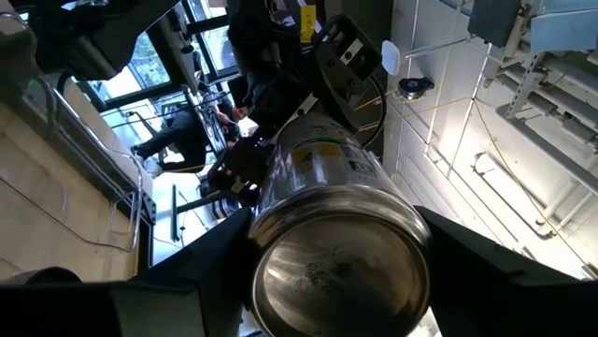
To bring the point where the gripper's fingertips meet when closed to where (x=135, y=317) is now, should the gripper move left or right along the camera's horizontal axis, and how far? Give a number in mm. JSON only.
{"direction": "left", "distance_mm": 34}

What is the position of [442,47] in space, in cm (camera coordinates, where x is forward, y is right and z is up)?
(322.7, 147.5, 130.2)

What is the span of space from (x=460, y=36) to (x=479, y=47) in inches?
11.39

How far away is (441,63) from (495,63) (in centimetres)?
75.4

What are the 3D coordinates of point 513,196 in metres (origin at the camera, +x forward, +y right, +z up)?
(2.952, 2.050, -0.267)

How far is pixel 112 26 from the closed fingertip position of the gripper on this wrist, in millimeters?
419

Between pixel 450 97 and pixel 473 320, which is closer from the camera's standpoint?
pixel 473 320

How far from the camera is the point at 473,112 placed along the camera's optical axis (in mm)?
3161

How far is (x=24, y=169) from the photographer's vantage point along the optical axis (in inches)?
14.06

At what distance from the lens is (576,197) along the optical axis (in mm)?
2364

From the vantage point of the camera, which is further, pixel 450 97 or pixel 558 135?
pixel 450 97

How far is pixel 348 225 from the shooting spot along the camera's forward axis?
7.7 cm

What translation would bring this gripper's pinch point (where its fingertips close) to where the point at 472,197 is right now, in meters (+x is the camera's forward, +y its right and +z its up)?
(3.391, 1.935, -0.319)

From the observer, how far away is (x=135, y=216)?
22.36 inches

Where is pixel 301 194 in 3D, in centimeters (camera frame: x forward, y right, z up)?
(7.8, -0.1, -0.7)

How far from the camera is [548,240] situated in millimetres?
2681

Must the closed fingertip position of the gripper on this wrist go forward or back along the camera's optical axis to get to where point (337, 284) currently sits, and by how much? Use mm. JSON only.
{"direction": "back", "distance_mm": 27}

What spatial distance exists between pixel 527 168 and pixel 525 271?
3315 millimetres

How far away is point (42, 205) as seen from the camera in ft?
1.197

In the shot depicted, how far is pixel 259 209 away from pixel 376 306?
42 millimetres

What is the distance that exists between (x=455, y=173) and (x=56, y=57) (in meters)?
3.960

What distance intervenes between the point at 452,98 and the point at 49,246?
3.713 metres

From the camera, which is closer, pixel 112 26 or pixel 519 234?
pixel 112 26

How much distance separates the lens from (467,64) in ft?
9.973

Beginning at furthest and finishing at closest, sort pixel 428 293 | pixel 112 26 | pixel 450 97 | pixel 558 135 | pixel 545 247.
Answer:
1. pixel 450 97
2. pixel 545 247
3. pixel 558 135
4. pixel 112 26
5. pixel 428 293

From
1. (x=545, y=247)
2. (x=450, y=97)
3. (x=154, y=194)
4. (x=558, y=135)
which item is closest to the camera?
(x=154, y=194)

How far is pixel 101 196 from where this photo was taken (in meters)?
0.487
